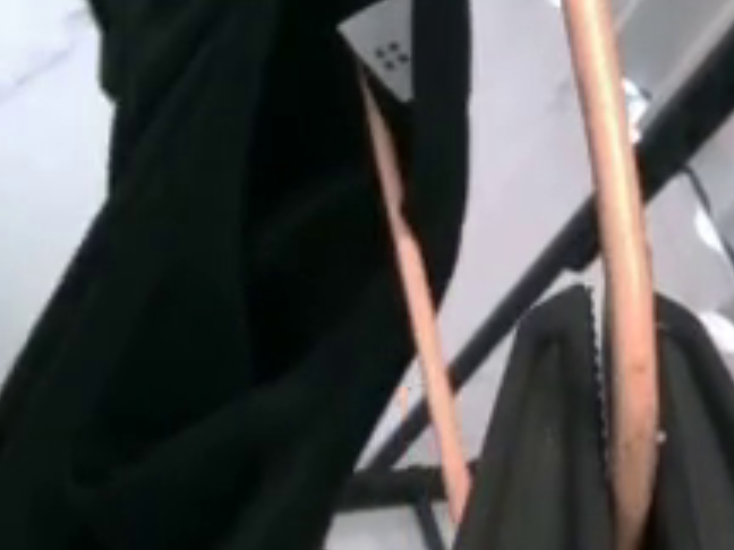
Operator: what is the distance from camera to point (698, 280) minus the distance to point (49, 103)
Robot: Around 0.28 metres.
Operator: What's the camera depth reading for point (718, 286)?
Robot: Around 1.65 metres.
Operator: Check whether the distance from the camera to point (728, 317) exceeds 3 metres.
Robot: No.
Operator: Please tell me the depth of point (705, 222) as seen from the camera.
Robot: Around 1.71 metres.
Operator: distance camera point (45, 110)
Robot: Around 1.35 metres.
